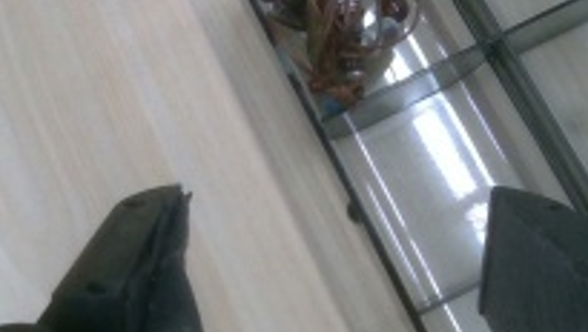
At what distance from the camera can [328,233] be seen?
194 mm

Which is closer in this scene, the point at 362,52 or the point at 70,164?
the point at 362,52

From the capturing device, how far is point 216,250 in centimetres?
19.5

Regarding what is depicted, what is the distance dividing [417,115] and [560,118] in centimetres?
4.4

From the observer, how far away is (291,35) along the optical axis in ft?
0.66

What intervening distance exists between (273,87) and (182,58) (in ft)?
0.11

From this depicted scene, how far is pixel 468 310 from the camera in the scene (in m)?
0.19

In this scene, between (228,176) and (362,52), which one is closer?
(362,52)

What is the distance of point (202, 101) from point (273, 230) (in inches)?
1.93

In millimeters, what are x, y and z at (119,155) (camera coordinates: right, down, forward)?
(-58, -3, 204)

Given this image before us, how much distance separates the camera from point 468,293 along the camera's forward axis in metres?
0.19

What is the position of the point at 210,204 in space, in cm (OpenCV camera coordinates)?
(-2.7, 1.3, 19.8)

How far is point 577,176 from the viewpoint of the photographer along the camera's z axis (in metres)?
0.19

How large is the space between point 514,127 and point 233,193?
3.56 inches

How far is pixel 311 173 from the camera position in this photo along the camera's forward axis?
0.651ft

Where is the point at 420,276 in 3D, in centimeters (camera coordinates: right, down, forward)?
(3.8, 3.4, 18.9)

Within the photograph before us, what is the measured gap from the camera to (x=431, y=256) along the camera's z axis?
0.625ft

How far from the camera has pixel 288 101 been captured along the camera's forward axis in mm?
204

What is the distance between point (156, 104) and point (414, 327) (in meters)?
0.11

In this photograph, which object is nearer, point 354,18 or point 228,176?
point 354,18

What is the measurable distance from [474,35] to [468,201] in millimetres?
55
